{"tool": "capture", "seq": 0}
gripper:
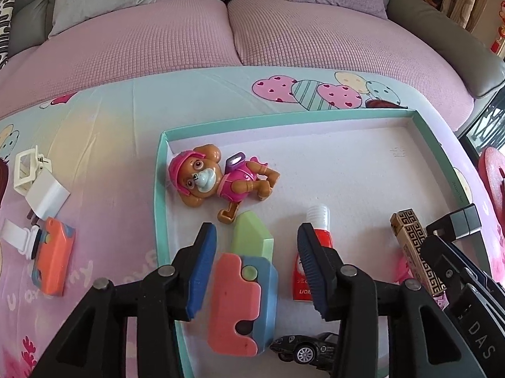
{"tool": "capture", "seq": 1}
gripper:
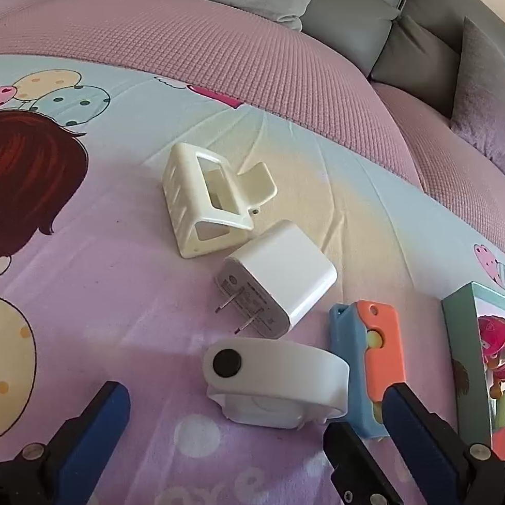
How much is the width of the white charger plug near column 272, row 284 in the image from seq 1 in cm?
around 4.9 cm
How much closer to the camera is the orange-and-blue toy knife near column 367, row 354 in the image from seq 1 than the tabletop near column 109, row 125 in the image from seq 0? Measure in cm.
7.4 cm
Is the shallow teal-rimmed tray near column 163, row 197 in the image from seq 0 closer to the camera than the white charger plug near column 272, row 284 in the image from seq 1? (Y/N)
N
